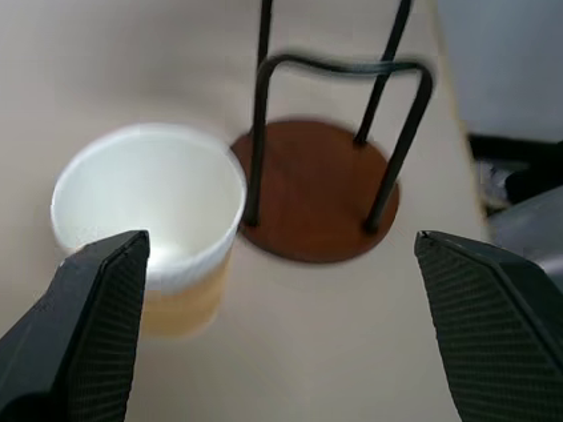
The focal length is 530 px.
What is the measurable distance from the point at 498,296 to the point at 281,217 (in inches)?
8.05

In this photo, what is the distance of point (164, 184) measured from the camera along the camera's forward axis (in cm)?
23.1

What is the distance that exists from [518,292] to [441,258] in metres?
0.02

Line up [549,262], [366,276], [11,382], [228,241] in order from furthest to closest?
[549,262], [366,276], [228,241], [11,382]

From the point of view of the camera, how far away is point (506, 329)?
75mm

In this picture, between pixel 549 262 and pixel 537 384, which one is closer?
pixel 537 384

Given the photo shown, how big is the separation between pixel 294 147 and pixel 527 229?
0.25m

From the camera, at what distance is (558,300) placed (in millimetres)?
75

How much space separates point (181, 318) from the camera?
0.724 ft

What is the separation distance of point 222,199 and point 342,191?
0.10 meters

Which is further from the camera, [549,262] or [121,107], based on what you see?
[549,262]

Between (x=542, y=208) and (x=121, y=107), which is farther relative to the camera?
(x=542, y=208)

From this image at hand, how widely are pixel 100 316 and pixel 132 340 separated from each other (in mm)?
19

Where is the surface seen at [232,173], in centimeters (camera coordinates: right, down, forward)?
(-2.0, -1.5, 20.9)

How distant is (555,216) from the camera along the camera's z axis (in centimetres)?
44.4

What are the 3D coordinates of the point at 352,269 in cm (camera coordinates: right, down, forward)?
(3.6, 3.1, 28.2)

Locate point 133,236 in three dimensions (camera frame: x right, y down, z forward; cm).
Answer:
(-2.8, 0.5, 9.6)

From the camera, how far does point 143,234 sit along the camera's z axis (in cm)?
10.1

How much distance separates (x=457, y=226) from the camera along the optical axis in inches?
12.08

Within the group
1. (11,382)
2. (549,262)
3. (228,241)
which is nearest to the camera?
(11,382)

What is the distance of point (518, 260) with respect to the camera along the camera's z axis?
0.08m

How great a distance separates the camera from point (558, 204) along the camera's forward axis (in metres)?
0.45
